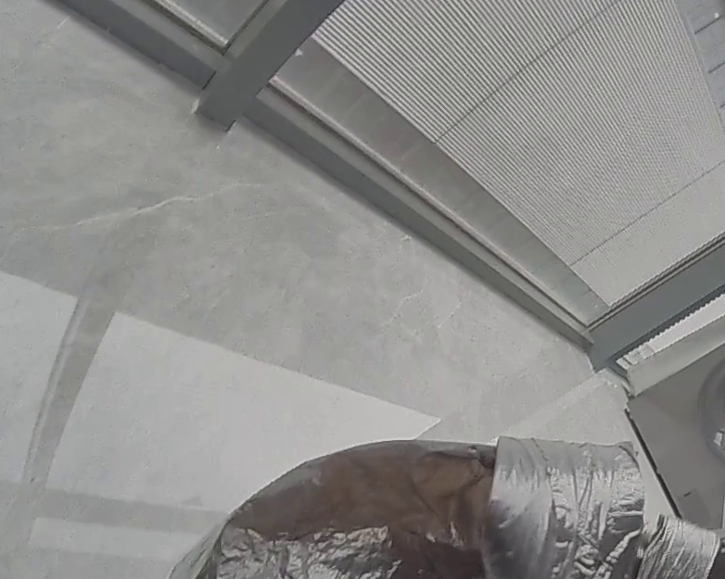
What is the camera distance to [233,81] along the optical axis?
799mm

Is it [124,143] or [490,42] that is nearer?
[124,143]

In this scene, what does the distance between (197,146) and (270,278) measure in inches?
9.89

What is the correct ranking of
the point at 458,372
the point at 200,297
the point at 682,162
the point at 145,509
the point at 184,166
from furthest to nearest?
the point at 682,162 > the point at 458,372 > the point at 184,166 > the point at 200,297 > the point at 145,509

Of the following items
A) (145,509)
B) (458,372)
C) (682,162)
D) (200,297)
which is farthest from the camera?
(682,162)

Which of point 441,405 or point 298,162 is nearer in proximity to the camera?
point 441,405

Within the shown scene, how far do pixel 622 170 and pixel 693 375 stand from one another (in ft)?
2.753

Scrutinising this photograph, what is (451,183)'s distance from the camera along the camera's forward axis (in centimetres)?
116.4

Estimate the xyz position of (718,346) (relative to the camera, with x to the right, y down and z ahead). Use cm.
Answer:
(123.5, 17.6, 136.6)

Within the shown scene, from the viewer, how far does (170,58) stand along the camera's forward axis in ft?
2.685

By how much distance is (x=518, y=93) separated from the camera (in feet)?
3.221

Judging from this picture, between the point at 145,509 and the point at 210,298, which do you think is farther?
the point at 210,298

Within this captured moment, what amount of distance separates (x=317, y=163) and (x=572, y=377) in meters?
0.965

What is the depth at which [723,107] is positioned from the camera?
99.4 cm

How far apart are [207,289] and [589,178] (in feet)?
3.240

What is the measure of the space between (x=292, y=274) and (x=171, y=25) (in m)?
0.502

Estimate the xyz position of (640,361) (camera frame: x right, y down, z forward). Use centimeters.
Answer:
(112.3, 28.2, 172.5)

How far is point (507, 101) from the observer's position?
999mm

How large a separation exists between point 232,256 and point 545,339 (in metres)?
1.041

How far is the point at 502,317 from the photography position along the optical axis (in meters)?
1.242

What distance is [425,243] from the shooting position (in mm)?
1164

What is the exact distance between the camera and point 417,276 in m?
1.024

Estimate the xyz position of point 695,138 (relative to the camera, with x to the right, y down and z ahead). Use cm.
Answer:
(85.7, -45.1, 107.1)
